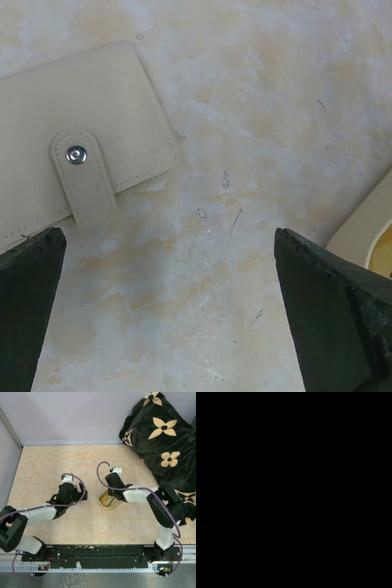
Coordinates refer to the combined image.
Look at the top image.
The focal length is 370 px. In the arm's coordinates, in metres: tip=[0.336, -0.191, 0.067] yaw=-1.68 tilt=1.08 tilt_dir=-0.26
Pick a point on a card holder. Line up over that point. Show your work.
Card holder: at (50, 143)
Spot straight below the gripper: (142, 242)
Error right in the picture ~ -0.049 m
Error up in the picture ~ 0.045 m
Picture right, in the arm's axes = (cos(yaw), sin(yaw)) = (cos(-1.68), sin(-1.68)) = (-0.109, -0.994)
Picture up, in the arm's axes = (-sin(yaw), cos(yaw)) = (0.994, -0.109)
Move = error right * picture right + error up * picture up = -0.049 * (-0.109, -0.994) + 0.045 * (0.994, -0.109) = (0.050, 0.044) m
Goal = tip + move = (0.336, -0.191) + (0.050, 0.044) = (0.386, -0.147) m
Length of the move = sqrt(0.050**2 + 0.044**2) = 0.067 m
Already lined up (within 0.02 m)? 0.067 >= 0.02, so no
